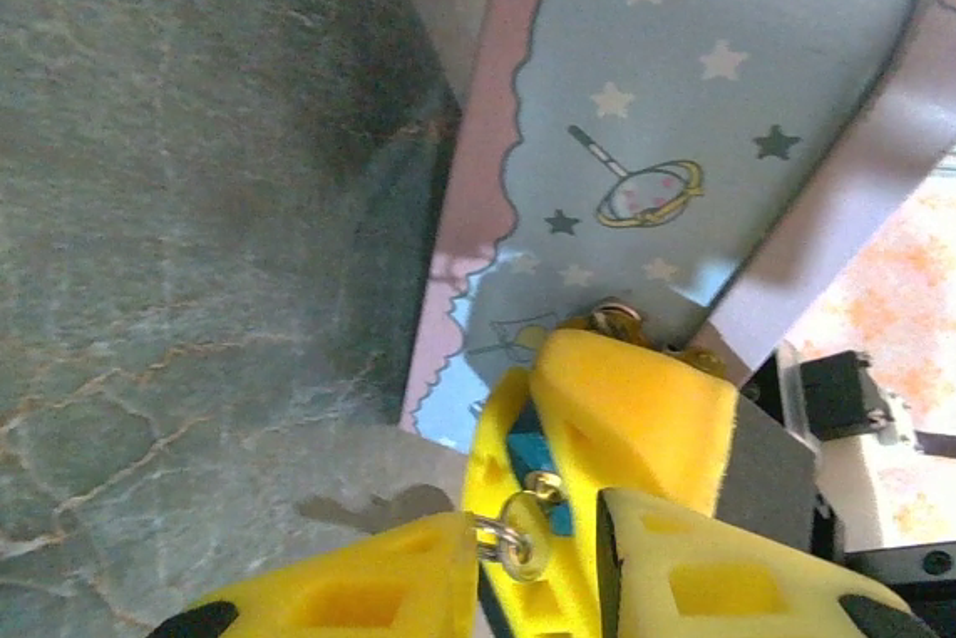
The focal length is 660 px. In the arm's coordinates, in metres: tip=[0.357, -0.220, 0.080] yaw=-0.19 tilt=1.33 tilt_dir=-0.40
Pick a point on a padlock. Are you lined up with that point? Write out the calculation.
Padlock: pixel (539, 478)
Going straight down, the gripper lands at: (136, 435)
Error right in the picture: about 0.018 m
Error up in the picture: about -0.014 m
Picture right, in the arm's axes = (cos(yaw), sin(yaw)) = (cos(-0.19), sin(-0.19)) = (0.982, -0.189)
Picture up, in the arm's axes = (-sin(yaw), cos(yaw)) = (0.189, 0.982)
Move = error right * picture right + error up * picture up = 0.018 * (0.982, -0.189) + (-0.014) * (0.189, 0.982) = (0.015, -0.017) m
Goal = tip + move = (0.357, -0.220) + (0.015, -0.017) = (0.372, -0.237) m
Length of the move = sqrt(0.015^2 + (-0.017)^2) = 0.023 m
Lined up (within 0.02 m)? 0.023 >= 0.02, so no
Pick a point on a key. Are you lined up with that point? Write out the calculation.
Key: pixel (514, 529)
Going straight down, the gripper lands at: (136, 435)
Error right in the picture: about 0.012 m
Error up in the picture: about -0.023 m
Picture right, in the arm's axes = (cos(yaw), sin(yaw)) = (cos(-0.19), sin(-0.19)) = (0.982, -0.189)
Picture up, in the arm's axes = (-sin(yaw), cos(yaw)) = (0.189, 0.982)
Move = error right * picture right + error up * picture up = 0.012 * (0.982, -0.189) + (-0.023) * (0.189, 0.982) = (0.007, -0.025) m
Goal = tip + move = (0.357, -0.220) + (0.007, -0.025) = (0.364, -0.245) m
Length of the move = sqrt(0.007^2 + (-0.025)^2) = 0.026 m
Lined up (within 0.02 m)? 0.026 >= 0.02, so no
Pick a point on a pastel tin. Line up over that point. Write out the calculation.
Pastel tin: pixel (704, 94)
Going straight down, the gripper lands at: (136, 435)
Error right in the picture: about 0.052 m
Error up in the picture: about 0.045 m
Picture right, in the arm's axes = (cos(yaw), sin(yaw)) = (cos(-0.19), sin(-0.19)) = (0.982, -0.189)
Picture up, in the arm's axes = (-sin(yaw), cos(yaw)) = (0.189, 0.982)
Move = error right * picture right + error up * picture up = 0.052 * (0.982, -0.189) + 0.045 * (0.189, 0.982) = (0.060, 0.034) m
Goal = tip + move = (0.357, -0.220) + (0.060, 0.034) = (0.417, -0.186) m
Length of the move = sqrt(0.060^2 + 0.034^2) = 0.069 m
Lined up to begin with (within 0.02 m)? 0.069 >= 0.02, so no
